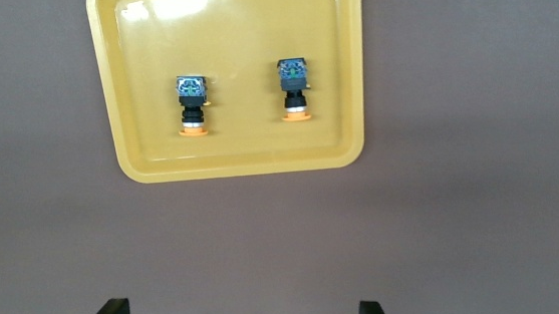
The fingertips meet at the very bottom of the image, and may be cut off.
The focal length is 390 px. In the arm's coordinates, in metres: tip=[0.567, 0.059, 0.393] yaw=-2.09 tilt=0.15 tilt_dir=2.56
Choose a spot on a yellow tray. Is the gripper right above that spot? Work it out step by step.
Yellow tray: at (215, 21)
Going straight down, the gripper lands at: (266, 136)
Offset right in the picture ≈ -0.065 m
Offset up in the picture ≈ 0.153 m
Picture right, in the arm's axes = (cos(yaw), sin(yaw)) = (cos(-2.09), sin(-2.09)) = (-0.496, -0.868)
Picture up, in the arm's axes = (-sin(yaw), cos(yaw)) = (0.868, -0.496)
Move = offset right * picture right + offset up * picture up = -0.065 * (-0.496, -0.868) + 0.153 * (0.868, -0.496) = (0.165, -0.019) m
Goal = tip + move = (0.567, 0.059) + (0.165, -0.019) = (0.732, 0.040) m
Distance to move = sqrt(0.165^2 + (-0.019)^2) = 0.166 m
Lined up (within 0.02 m)? 0.166 >= 0.02, so no
